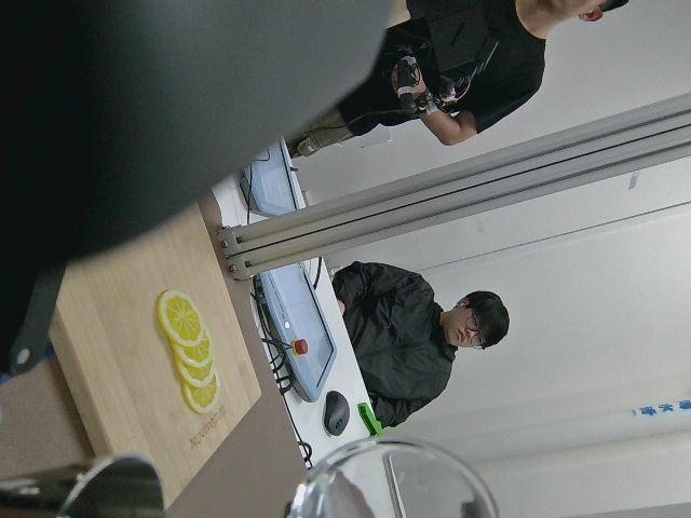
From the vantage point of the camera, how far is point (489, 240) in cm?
251.1

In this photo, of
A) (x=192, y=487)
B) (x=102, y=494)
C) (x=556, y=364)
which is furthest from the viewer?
(x=556, y=364)

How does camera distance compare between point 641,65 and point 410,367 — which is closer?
point 410,367

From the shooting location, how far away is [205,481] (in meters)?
0.49

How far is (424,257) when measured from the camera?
260.5 cm

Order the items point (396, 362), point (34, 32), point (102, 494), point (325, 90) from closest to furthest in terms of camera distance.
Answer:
point (34, 32) < point (325, 90) < point (102, 494) < point (396, 362)

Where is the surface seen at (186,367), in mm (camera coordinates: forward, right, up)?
(469, -151, -103)

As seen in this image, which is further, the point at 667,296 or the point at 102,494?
the point at 667,296

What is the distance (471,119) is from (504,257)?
1076 millimetres

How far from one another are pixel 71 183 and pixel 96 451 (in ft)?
1.20

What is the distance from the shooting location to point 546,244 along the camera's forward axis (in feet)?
8.05

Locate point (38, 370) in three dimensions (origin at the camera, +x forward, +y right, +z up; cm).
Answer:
(34.8, -21.6, -7.9)

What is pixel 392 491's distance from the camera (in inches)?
7.19

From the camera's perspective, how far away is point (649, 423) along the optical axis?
2215 millimetres

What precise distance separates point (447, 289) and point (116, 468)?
8.284 ft

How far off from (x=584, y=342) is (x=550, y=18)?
5.598 ft

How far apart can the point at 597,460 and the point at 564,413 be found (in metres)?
0.37

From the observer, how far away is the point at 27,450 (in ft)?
1.07

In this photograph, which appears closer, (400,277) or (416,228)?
(416,228)

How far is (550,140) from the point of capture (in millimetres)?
530

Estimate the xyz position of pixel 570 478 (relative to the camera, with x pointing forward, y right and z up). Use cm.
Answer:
(230.4, 103.5, -102.4)

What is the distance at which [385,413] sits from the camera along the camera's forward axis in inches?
70.44

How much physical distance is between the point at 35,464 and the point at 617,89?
8.454 feet
